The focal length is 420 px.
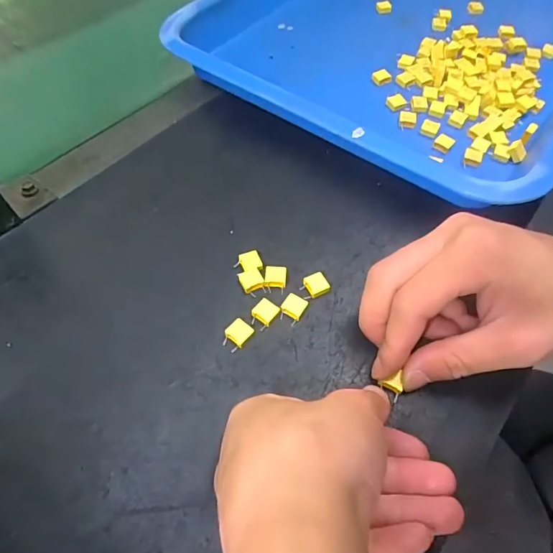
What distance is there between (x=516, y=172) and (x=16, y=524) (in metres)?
0.39

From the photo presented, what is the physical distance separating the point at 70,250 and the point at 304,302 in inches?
6.45

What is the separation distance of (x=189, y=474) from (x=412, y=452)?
10.9 cm

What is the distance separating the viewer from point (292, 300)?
0.26 meters

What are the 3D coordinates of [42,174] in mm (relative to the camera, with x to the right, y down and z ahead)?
(-175, -76, 311)

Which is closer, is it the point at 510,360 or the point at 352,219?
the point at 510,360

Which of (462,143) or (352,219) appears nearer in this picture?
(352,219)

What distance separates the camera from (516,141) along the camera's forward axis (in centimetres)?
32.2

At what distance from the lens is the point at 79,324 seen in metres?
0.26

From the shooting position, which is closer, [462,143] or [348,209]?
[348,209]

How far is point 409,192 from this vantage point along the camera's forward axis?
0.31m

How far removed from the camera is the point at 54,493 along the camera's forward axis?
7.95 inches

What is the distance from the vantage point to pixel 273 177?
31.5 centimetres

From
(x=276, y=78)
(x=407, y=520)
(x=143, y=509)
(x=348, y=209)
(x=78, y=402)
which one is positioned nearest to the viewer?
(x=407, y=520)

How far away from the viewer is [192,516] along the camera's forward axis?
19.7 centimetres

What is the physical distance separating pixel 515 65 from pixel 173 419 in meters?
0.42

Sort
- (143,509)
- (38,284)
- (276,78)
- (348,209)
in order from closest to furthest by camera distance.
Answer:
(143,509), (38,284), (348,209), (276,78)

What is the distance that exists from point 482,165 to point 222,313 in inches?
9.05

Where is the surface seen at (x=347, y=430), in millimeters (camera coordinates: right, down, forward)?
(25, 54, 146)

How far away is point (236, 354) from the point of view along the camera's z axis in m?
0.24

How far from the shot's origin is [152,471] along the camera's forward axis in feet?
0.68

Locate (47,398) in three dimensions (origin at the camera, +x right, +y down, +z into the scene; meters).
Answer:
(-0.124, 0.066, 0.226)

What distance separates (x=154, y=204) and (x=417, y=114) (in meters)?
0.23
